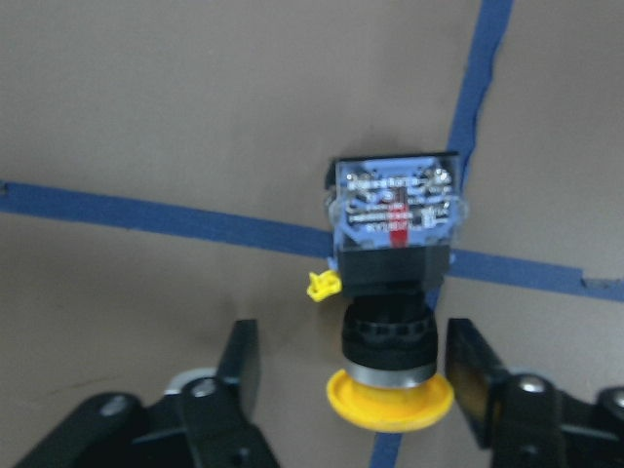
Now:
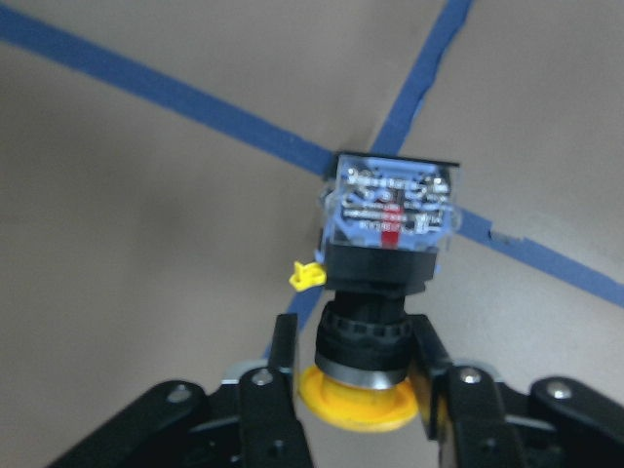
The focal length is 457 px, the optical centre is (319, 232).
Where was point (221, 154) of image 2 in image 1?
[278, 270]
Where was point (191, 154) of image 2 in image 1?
[249, 277]
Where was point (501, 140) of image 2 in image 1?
[568, 182]
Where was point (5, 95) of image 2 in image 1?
[72, 265]
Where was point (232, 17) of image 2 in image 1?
[259, 140]
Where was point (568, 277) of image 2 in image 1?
out of view
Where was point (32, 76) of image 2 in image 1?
[93, 243]
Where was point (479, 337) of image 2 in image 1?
hidden
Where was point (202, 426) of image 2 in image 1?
on the gripper
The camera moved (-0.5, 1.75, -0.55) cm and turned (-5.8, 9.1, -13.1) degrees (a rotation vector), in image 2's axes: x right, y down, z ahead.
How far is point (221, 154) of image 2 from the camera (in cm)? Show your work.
In image 1: (278, 270)
Lens distortion: small
Without the rotation = (278, 270) rotated by (5.8, -9.1, 13.1) degrees = (201, 205)
Shift in y = 205 − 154 = 51 px
Pixels from centre = 205 − 232 = -27 px
Depth = (focal length × move down − pixels from centre × move ahead) / shift = (457 × 1.75 − (-27) × (-0.55)) / 51 = (799.75 − 14.85) / 51 = 784.9 / 51 = 15.4 cm
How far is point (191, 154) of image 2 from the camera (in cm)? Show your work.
In image 1: (249, 277)
Lens distortion: small
Without the rotation = (249, 277) rotated by (5.8, -9.1, 13.1) degrees = (170, 206)
Shift in y = 206 − 154 = 52 px
Pixels from centre = 206 − 232 = -26 px
Depth = (focal length × move down − pixels from centre × move ahead) / shift = (457 × 1.75 − (-26) × (-0.55)) / 52 = (799.75 − 14.3) / 52 = 785.45 / 52 = 15.1 cm
